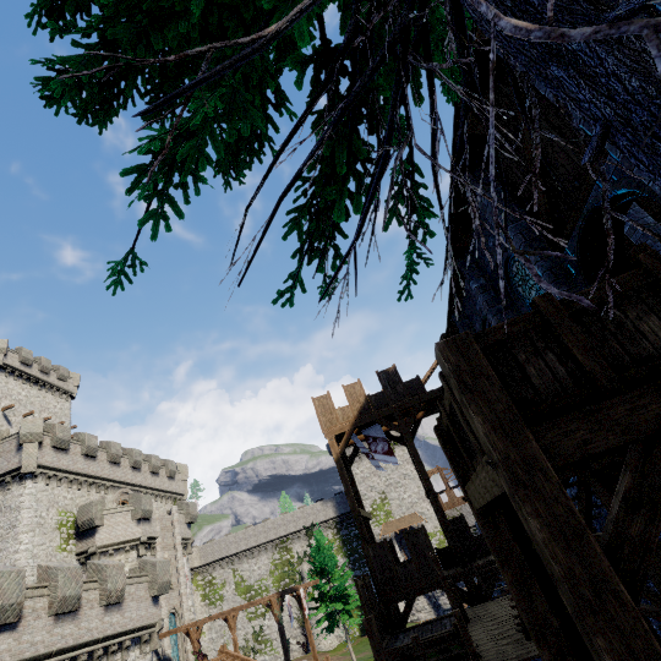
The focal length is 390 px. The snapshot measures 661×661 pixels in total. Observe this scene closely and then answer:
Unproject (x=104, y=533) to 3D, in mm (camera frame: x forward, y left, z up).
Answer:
(27770, 16866, -15155)

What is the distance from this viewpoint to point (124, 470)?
3516 centimetres

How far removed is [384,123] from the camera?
8.54ft

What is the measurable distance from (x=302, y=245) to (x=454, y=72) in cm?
284

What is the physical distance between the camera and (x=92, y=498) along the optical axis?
30638 millimetres

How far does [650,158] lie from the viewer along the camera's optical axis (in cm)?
135

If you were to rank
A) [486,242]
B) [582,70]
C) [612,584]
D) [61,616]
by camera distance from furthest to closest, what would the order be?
1. [61,616]
2. [486,242]
3. [612,584]
4. [582,70]

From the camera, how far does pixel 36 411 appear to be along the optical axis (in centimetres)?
4182

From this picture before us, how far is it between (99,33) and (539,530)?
4744 mm

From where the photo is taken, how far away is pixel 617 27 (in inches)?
34.8

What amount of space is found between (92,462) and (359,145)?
37637mm

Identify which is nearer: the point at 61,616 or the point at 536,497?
the point at 536,497

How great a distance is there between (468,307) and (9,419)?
46.1 metres

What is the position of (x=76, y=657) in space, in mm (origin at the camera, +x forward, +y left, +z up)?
(16430, 11453, -14777)

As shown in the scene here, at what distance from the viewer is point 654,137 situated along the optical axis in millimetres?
1318

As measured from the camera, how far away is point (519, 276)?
919cm

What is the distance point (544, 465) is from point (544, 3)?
2886 mm

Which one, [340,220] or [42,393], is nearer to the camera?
[340,220]

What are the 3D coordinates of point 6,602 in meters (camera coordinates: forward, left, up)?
(13.86, 12.32, -10.37)

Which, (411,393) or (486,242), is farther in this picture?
(411,393)

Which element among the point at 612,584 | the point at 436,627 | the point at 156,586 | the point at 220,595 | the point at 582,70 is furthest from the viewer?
the point at 220,595

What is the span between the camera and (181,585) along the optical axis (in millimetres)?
30988

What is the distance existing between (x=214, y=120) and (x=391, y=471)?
174 feet
